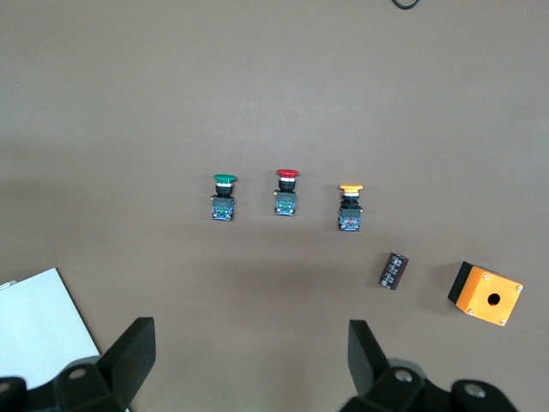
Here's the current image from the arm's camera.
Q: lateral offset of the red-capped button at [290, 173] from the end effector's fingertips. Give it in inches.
Around 1.5 inches to the right.
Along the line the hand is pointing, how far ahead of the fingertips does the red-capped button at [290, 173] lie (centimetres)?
41.6 centimetres ahead.
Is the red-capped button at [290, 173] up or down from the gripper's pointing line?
Go up.
